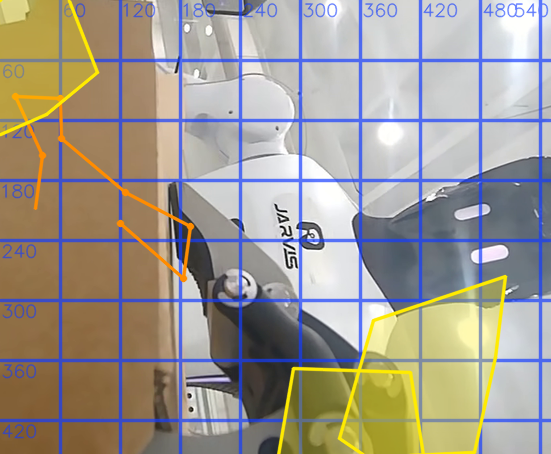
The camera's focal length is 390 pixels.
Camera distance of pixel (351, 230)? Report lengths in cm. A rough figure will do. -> 47
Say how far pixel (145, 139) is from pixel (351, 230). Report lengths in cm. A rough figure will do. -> 42
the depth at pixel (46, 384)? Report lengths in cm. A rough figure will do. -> 4
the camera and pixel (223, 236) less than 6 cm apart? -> no
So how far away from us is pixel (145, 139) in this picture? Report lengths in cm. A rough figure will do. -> 7
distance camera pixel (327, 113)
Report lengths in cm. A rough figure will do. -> 574
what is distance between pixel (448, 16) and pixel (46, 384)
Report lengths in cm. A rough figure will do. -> 518
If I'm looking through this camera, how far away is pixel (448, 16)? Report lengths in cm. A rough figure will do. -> 428
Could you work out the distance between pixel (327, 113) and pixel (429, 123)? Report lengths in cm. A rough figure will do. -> 142
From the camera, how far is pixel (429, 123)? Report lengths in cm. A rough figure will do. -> 486
